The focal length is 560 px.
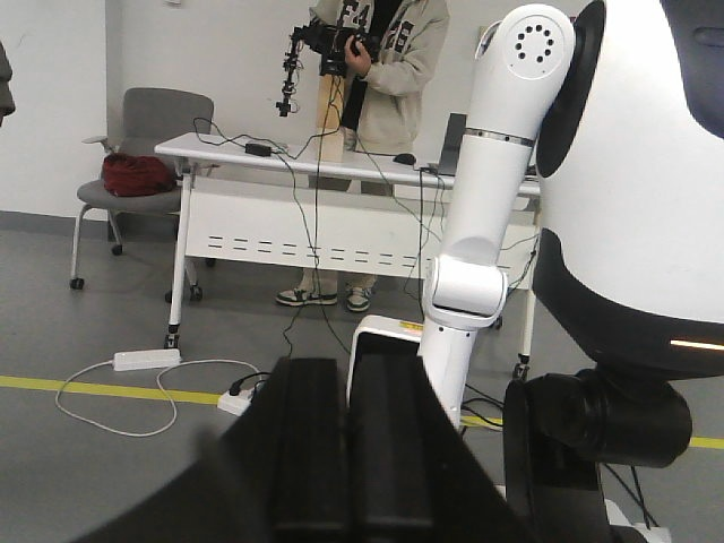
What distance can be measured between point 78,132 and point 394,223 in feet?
6.766

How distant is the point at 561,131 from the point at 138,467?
4.723 ft

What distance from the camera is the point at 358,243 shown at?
222.8cm

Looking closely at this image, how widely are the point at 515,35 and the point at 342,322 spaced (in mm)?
2082

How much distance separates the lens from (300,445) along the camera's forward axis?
8.9cm

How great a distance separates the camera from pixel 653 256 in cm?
60.6

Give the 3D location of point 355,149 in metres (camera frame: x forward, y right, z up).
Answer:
(2.580, 0.036, 0.449)

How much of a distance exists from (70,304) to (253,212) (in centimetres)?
100.7

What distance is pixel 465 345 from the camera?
744mm

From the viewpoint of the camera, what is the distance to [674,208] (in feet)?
1.933

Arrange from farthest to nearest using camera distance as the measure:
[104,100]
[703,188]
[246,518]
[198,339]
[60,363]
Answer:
[104,100] → [198,339] → [60,363] → [703,188] → [246,518]

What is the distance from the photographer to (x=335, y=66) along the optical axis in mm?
2291

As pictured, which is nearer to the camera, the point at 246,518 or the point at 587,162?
the point at 246,518

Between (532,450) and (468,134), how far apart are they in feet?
1.885

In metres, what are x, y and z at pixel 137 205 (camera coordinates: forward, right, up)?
(2.531, -0.950, 0.188)

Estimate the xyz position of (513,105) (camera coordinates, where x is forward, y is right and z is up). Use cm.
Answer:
(66.1, 19.5, 16.7)

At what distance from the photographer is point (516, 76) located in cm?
64.9

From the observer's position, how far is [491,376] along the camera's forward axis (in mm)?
2289

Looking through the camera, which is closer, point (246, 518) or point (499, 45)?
point (246, 518)

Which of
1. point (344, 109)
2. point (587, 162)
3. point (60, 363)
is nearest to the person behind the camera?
point (587, 162)

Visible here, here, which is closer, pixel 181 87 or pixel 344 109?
pixel 344 109

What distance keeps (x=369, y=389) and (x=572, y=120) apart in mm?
638

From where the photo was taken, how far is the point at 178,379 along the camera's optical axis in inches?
79.22
